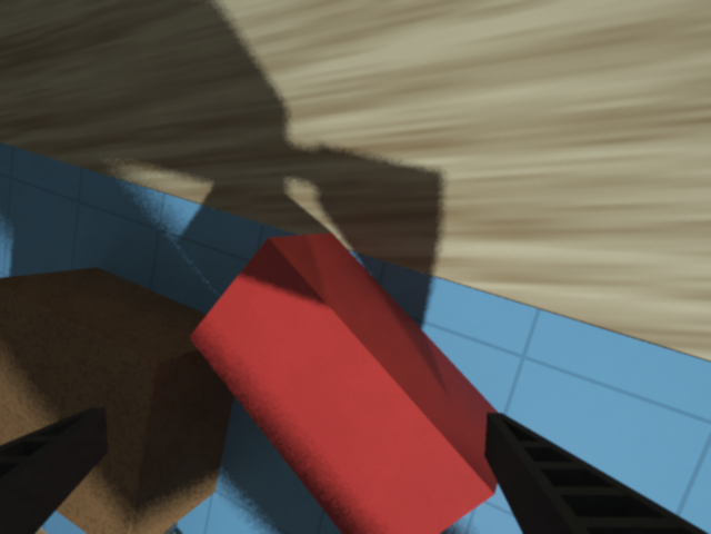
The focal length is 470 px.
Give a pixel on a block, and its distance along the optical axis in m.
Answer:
(349, 389), 0.143 m

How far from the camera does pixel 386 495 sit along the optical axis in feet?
0.46

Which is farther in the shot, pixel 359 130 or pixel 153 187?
pixel 153 187

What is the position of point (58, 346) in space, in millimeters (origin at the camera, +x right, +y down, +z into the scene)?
(-118, 31, 186)

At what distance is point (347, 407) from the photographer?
14.4 centimetres

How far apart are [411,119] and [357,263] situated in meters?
0.06

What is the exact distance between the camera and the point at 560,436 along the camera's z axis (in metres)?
0.16

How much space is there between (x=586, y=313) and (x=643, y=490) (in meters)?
0.06

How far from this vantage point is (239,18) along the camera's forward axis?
199mm

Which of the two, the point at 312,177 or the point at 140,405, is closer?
the point at 140,405

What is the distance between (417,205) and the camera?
176 mm

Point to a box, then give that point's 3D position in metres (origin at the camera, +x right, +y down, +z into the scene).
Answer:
[122,371], at (-0.085, 0.038, 0.172)

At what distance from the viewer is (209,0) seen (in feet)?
0.67

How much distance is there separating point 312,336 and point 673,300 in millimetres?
113

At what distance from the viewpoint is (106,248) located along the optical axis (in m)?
0.24

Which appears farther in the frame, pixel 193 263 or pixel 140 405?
pixel 193 263

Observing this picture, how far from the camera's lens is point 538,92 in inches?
6.12

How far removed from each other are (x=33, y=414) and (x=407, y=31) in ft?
0.70

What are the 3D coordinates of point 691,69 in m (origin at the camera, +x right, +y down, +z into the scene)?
(0.099, -0.058, 0.138)
